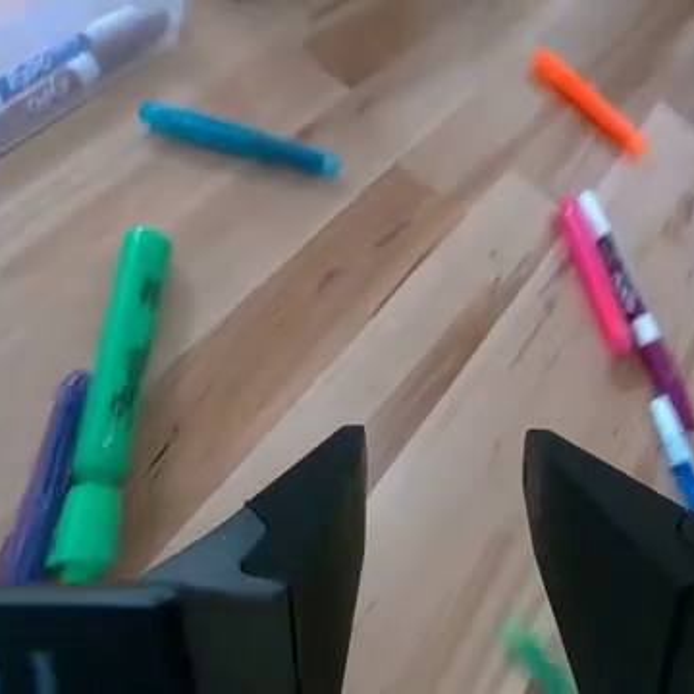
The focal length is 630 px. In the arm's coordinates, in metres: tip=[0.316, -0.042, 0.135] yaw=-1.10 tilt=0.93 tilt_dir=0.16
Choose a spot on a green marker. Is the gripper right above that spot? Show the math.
Green marker: pixel (118, 394)
Going straight down, the gripper lands at: (286, 585)
Offset right in the image ≈ -0.066 m
Offset up in the image ≈ 0.054 m
Image right, in the arm's axes = (cos(yaw), sin(yaw)) = (cos(-1.10), sin(-1.10)) = (0.454, -0.891)
Image up, in the arm's axes = (-sin(yaw), cos(yaw)) = (0.891, 0.454)
Move = offset right × image right + offset up × image up = -0.066 × (0.454, -0.891) + 0.054 × (0.891, 0.454) = (0.018, 0.083) m
Target = tip + move = (0.316, -0.042) + (0.018, 0.083) = (0.334, 0.041) m
Distance to move = √(0.018² + 0.083²) = 0.085 m
Lined up (within 0.02 m)? 0.085 ≥ 0.02, so no
